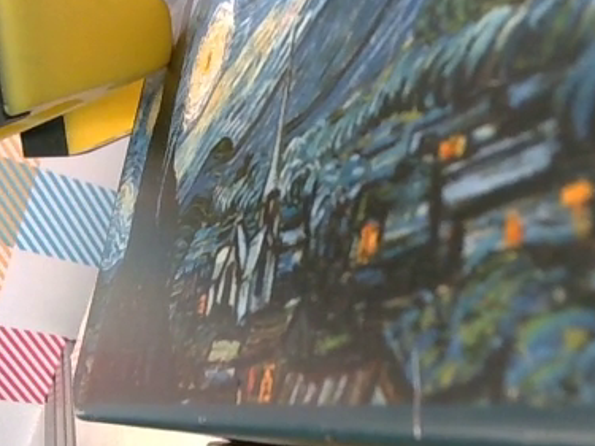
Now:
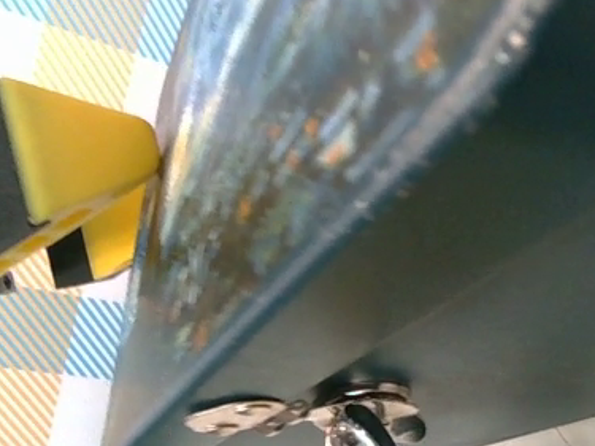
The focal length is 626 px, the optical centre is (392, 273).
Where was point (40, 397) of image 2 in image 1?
out of view
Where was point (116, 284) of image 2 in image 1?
[78, 161]
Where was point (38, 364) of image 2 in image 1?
out of view
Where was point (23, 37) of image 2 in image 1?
out of view
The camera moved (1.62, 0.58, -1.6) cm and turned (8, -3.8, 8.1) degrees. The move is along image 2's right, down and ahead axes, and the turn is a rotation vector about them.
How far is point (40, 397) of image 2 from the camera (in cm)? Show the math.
Same point in image 1: out of view, so can't triangulate
Estimated depth ≈ 65.9 cm
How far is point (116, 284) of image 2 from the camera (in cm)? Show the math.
Same point in image 1: (78, 161)
Lens distortion: small
Corrected for the turn = (78, 161) rotated by (-8, 3.8, -8.1) degrees = (125, 292)
Parallax in x = 125 − 116 = 9 px, too small to triangulate
Estimated depth ≈ 67.5 cm
